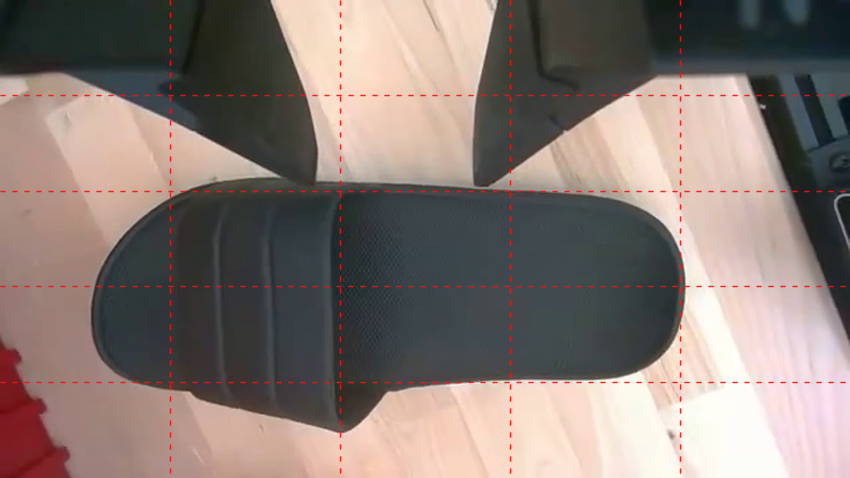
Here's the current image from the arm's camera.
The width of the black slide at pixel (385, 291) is 10 cm.
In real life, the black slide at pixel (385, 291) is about 26 cm long.
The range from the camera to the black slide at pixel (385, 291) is 19 cm.
